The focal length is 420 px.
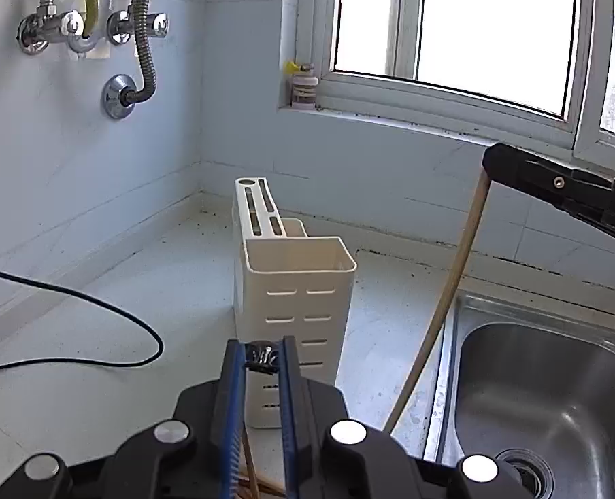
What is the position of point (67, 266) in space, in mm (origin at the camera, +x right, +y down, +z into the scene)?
(-323, 22, 498)

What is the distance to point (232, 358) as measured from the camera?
0.108m

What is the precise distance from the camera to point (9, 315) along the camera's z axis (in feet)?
1.322

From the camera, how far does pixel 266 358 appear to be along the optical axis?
116 millimetres

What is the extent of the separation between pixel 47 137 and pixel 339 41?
0.522m

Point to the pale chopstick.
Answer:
(448, 287)

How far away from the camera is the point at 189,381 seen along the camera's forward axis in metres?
0.400

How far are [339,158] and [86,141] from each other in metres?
0.396

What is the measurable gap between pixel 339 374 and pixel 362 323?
4.09 inches

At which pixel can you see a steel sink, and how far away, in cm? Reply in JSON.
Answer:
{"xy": [544, 375], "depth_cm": 56.9}

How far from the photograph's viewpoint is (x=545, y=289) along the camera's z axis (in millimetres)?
629

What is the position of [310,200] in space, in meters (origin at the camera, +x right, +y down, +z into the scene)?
(0.006, -0.086, 0.728)

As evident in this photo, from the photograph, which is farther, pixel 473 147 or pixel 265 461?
pixel 473 147

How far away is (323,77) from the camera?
700mm

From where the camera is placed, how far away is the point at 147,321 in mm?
476

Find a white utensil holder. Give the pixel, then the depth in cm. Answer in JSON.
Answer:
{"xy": [292, 292], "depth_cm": 29.0}

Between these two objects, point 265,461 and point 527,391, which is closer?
point 265,461

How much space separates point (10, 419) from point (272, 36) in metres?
0.654

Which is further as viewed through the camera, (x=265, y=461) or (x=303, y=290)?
(x=265, y=461)

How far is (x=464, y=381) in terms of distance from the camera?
572 mm
